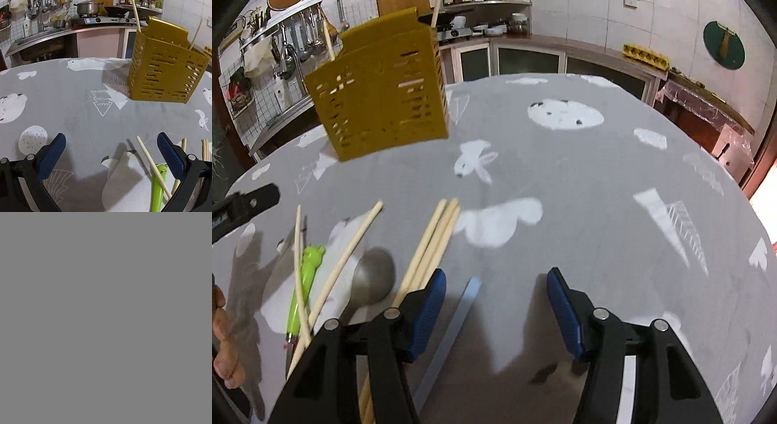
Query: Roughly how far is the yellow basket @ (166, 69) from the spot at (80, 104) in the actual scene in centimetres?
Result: About 17.1 cm apart.
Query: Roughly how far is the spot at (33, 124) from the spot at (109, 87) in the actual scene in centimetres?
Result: About 17.4 cm apart.
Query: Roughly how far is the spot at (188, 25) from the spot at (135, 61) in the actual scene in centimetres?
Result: About 177.6 cm apart.
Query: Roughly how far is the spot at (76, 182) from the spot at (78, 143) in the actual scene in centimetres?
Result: About 6.1 cm apart.
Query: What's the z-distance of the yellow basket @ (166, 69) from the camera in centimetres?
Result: The camera is 16.6 cm from the yellow basket @ (166, 69).
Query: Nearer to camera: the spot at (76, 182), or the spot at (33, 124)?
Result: The spot at (76, 182) is in front.
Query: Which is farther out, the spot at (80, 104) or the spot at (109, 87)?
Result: The spot at (109, 87) is further away.
